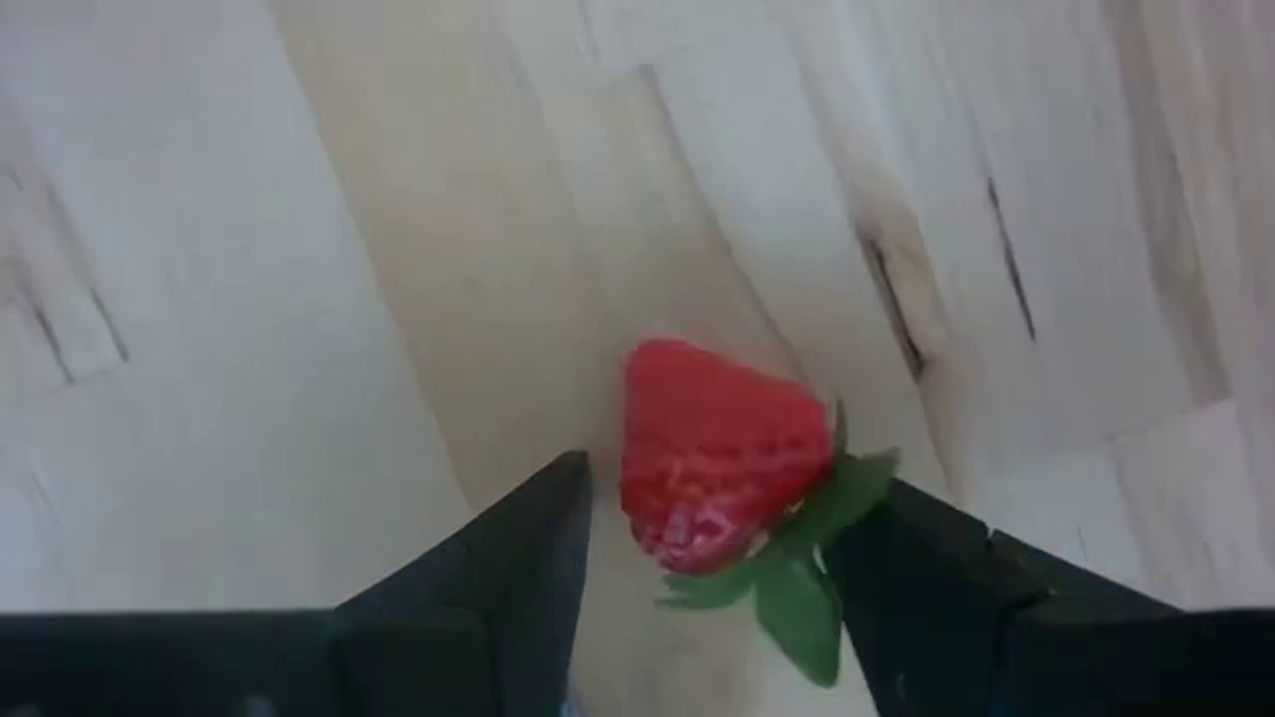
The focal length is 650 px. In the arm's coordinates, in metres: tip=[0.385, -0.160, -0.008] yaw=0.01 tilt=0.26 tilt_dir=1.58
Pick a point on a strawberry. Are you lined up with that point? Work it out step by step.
Strawberry: pixel (720, 459)
Spot straight below the gripper: (703, 471)
Gap right in the picture ~ 0.000 m
Gap up in the picture ~ 0.007 m
Picture right, in the arm's axes = (cos(yaw), sin(yaw)) = (cos(0.01), sin(0.01)) = (1.000, 0.010)
Picture up, in the arm's axes = (-sin(yaw), cos(yaw)) = (-0.010, 1.000)
Move = gap right * picture right + gap up * picture up = 0.000 * (1.000, 0.010) + 0.007 * (-0.010, 1.000) = (0.000, 0.007) m
Target = tip + move = (0.385, -0.160) + (0.000, 0.007) = (0.385, -0.153) m
Length of the move = sqrt(0.000**2 + 0.007**2) = 0.007 m
Lined up (within 0.02 m)? 0.007 < 0.02, so yes
